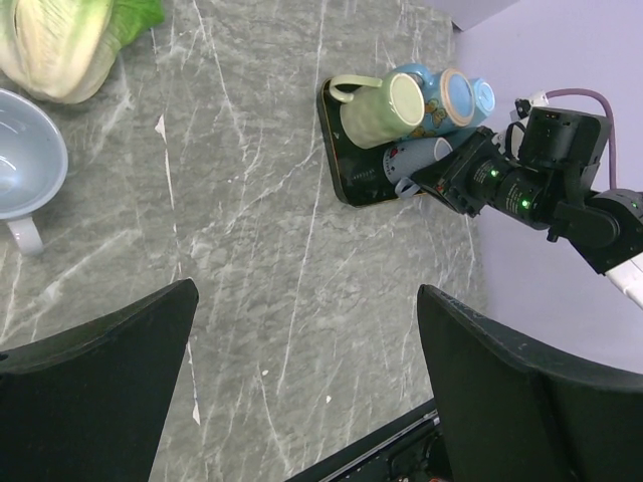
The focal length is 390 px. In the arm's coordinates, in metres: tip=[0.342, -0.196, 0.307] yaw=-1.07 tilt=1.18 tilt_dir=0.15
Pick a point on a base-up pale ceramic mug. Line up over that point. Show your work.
Base-up pale ceramic mug: at (32, 145)
Where the gripper would land: (118, 300)
Gap right in the image ~ -0.083 m
Gap up in the image ~ 0.110 m
Image right, in the arm's axes = (cos(yaw), sin(yaw)) = (cos(-1.07), sin(-1.07)) = (0.480, -0.877)
Image up, in the arm's axes = (-sin(yaw), cos(yaw)) = (0.877, 0.480)
Move = gap right * image right + gap up * image up = -0.083 * (0.480, -0.877) + 0.110 * (0.877, 0.480) = (0.057, 0.126) m
Goal = tip + move = (0.342, -0.196) + (0.057, 0.126) = (0.399, -0.070) m
Length of the move = sqrt(0.057**2 + 0.126**2) = 0.138 m
Lined up before moving (within 0.02 m)? 0.138 >= 0.02, so no
